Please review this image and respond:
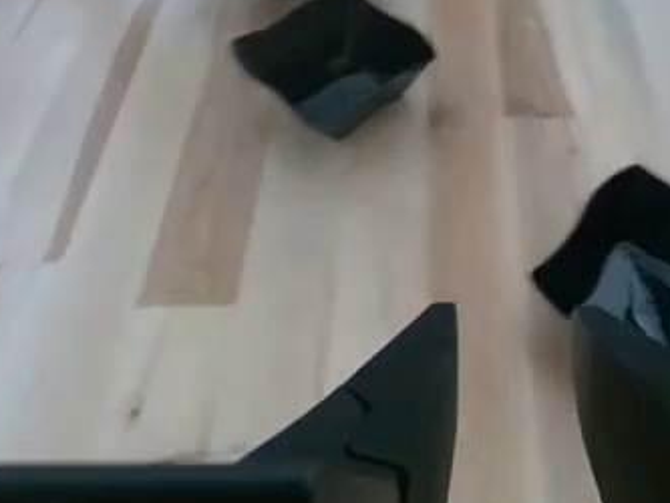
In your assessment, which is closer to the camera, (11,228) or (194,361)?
(194,361)

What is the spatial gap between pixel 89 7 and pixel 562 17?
0.314m

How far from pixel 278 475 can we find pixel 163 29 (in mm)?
442

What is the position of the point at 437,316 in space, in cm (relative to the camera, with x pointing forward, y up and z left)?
(10.0, -1.0, -1.6)

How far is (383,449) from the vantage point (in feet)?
0.203

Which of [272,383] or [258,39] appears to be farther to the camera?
[258,39]

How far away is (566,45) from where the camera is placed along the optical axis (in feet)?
1.246

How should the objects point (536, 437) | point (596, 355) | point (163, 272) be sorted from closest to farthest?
point (596, 355) → point (536, 437) → point (163, 272)

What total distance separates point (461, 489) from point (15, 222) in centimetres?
25.8

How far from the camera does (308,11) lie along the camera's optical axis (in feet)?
1.246

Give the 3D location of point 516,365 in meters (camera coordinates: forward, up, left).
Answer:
(0.273, -0.049, -0.077)

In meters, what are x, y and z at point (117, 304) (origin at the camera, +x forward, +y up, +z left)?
(0.322, -0.024, 0.097)

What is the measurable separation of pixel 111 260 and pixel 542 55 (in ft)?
0.865

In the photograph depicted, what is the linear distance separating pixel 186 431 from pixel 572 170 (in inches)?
8.64

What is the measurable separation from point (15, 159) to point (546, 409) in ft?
1.012

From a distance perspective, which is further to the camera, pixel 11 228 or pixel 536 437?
pixel 11 228

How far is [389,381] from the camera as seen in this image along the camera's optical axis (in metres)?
0.077

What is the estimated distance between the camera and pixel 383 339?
290 mm

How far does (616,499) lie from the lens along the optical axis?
0.082m

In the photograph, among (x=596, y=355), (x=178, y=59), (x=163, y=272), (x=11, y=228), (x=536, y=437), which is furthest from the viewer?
(x=178, y=59)

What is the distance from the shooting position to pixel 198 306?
0.314 meters

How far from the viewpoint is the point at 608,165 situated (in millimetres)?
324

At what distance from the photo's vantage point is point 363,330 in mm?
294
